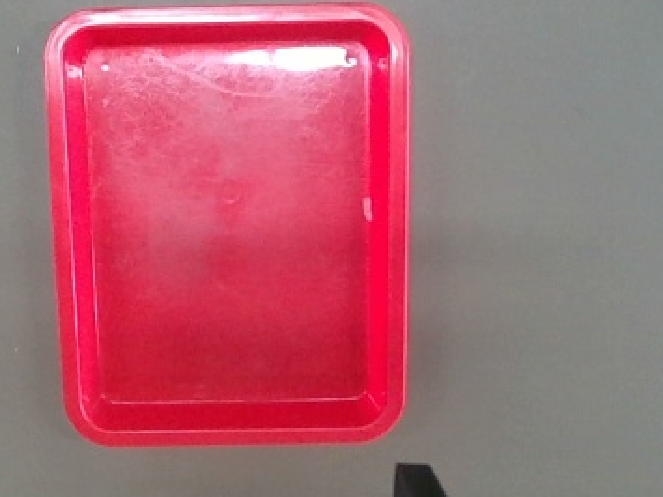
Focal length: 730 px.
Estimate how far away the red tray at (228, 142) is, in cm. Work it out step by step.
Real size ≈ 33.2 cm
Edge pixels: (226, 7), (232, 441)
Size in pixels = sqrt((232 - 226)^2 + (441 - 7)^2) = 434 px
Depth = focal length * real size / size in pixels = 730 * 33.2 / 434 = 55.8 cm
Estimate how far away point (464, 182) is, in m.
0.57
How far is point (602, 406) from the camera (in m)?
0.59
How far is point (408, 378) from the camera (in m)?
0.59
